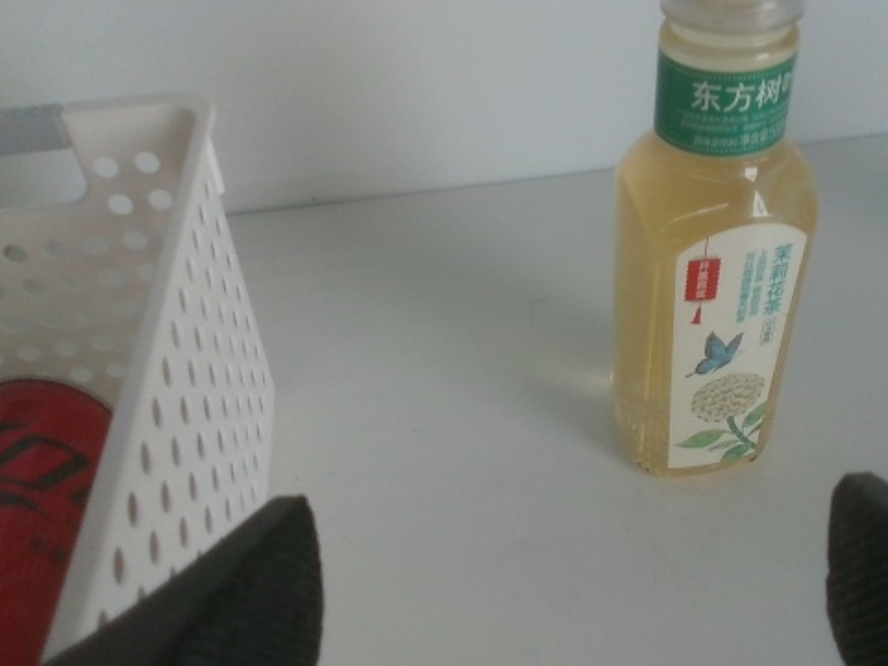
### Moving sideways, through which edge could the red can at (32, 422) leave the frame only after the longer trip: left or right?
Right.

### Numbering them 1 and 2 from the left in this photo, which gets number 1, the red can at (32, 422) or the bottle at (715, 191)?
The red can.

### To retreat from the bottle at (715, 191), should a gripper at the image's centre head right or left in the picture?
Left.

